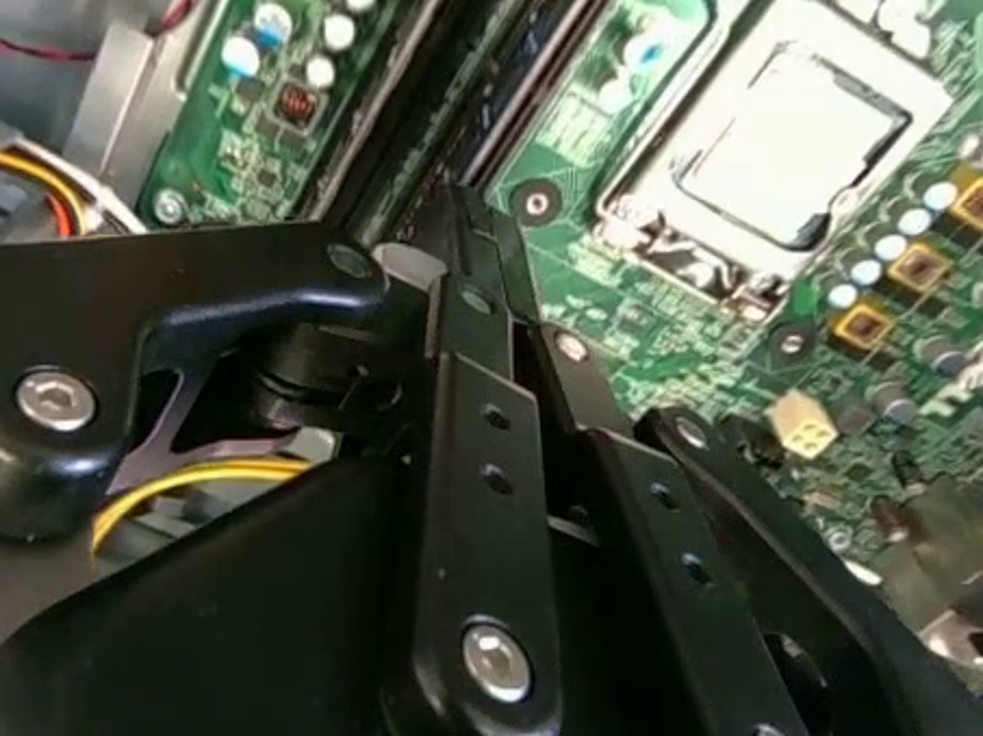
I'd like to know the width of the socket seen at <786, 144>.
~0.066 m
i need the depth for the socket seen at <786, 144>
~0.183 m
